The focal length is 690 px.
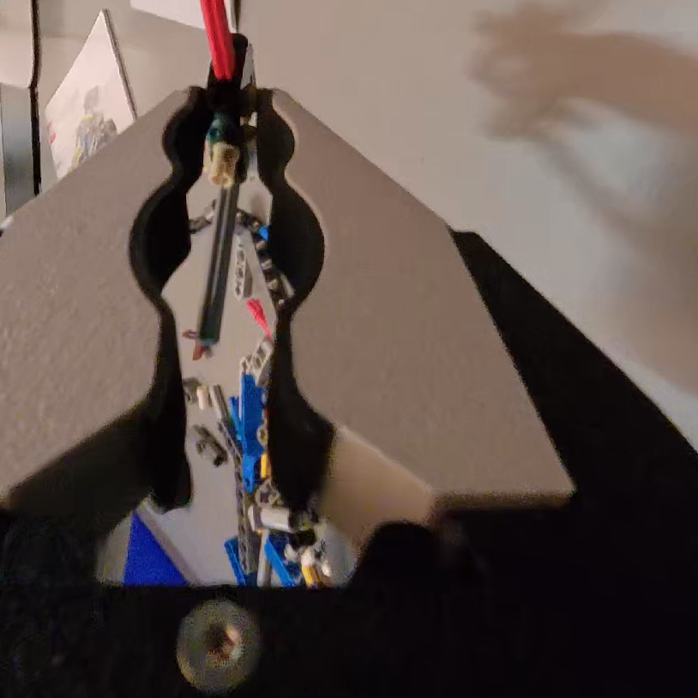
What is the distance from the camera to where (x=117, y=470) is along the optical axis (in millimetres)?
71

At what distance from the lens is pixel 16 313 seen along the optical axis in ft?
0.26

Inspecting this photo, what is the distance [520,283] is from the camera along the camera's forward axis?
9.5 centimetres

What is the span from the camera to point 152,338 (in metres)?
0.08

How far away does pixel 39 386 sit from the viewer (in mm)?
73

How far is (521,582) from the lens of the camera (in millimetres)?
68

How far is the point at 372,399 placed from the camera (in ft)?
0.26

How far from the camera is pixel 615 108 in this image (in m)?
0.16

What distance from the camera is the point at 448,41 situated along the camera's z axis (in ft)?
0.59
